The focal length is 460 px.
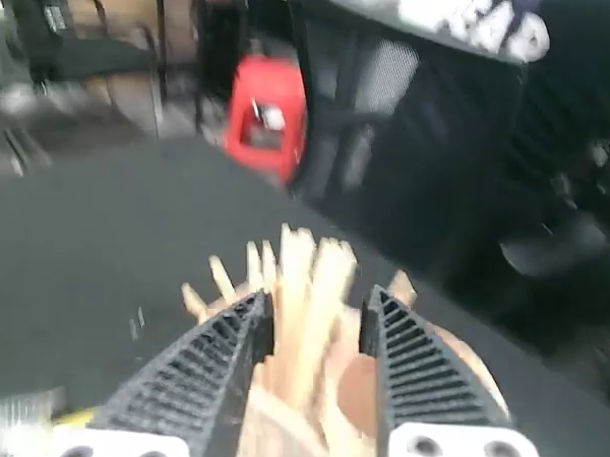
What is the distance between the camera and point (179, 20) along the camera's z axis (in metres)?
1.754

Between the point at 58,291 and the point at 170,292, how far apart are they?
95mm

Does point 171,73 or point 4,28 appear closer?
point 4,28

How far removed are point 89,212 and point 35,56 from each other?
3.383 ft

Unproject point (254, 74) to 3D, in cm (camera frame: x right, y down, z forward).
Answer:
(-16.3, -50.0, 149.2)

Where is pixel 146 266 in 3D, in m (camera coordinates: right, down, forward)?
(-0.150, 0.036, 0.440)

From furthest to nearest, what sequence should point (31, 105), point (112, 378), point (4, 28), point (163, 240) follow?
point (31, 105) → point (4, 28) → point (163, 240) → point (112, 378)

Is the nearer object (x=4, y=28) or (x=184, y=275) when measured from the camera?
(x=184, y=275)

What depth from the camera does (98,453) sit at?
7.2cm

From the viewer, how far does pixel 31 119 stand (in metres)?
1.533

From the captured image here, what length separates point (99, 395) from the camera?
348 millimetres

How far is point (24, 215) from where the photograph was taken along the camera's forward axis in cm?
46.7

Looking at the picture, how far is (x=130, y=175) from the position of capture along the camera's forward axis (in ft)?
1.732

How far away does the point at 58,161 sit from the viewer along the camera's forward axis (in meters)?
0.531

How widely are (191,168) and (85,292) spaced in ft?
0.649

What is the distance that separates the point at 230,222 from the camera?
49.3 cm

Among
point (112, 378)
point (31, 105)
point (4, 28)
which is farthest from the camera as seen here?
point (31, 105)

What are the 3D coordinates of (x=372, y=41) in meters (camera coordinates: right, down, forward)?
(0.083, -0.229, 0.562)

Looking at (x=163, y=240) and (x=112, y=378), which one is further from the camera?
(x=163, y=240)

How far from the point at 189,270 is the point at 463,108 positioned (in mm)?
357

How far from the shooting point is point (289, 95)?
4.828ft

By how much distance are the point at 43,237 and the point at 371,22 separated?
431 mm

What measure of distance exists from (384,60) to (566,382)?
40.0 cm
